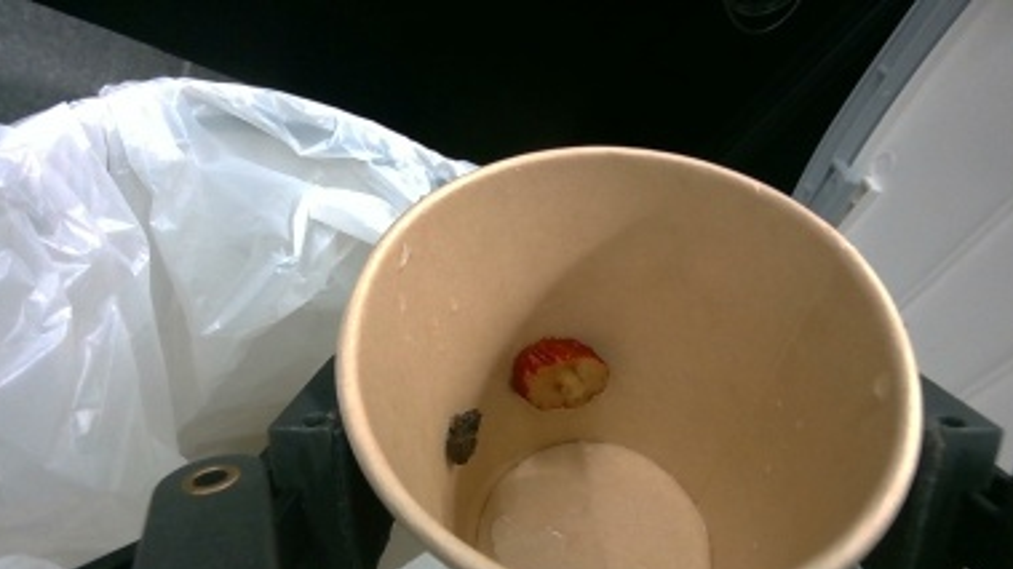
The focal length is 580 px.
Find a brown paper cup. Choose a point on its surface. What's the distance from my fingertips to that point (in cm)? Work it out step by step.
Where the fingertips would meet: at (595, 354), depth ~ 11.2 cm
Brown paper cup: at (626, 388), depth ~ 14.6 cm
Forward = object depth - fingertip depth = 14.6 - 11.2 = 3.4 cm
Right of the fingertips ~ 1.1 cm
Down from the fingertips ~ 1.1 cm
Distance = sqrt(forward**2 + right**2 + down**2) = sqrt(3.4**2 + 1.1**2 + 1.1**2) = 3.7 cm
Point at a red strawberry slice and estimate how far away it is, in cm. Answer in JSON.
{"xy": [559, 372], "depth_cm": 13.1}
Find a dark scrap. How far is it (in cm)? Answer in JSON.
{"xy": [463, 436], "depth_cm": 12.0}
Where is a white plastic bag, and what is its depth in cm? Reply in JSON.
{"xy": [132, 281], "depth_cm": 13.2}
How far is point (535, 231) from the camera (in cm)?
10.3
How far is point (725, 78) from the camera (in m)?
1.427
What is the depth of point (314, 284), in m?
0.174
